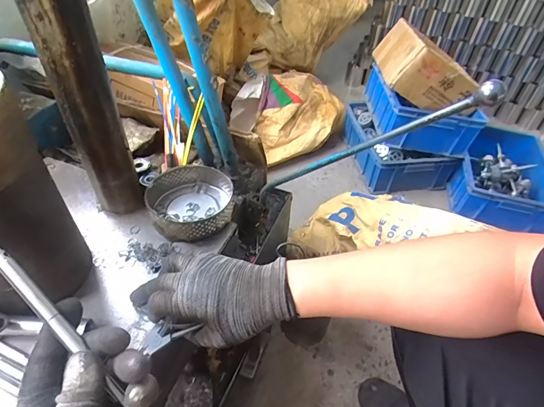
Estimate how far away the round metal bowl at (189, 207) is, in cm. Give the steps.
Endpoints: (145, 203), (234, 203)
True size ≈ 13.6 cm
Size in pixels = 234 − 145 = 89 px
Focal length ≈ 360 px
Depth = focal length × true size / size in pixels = 360 × 13.6 / 89 = 55.0 cm
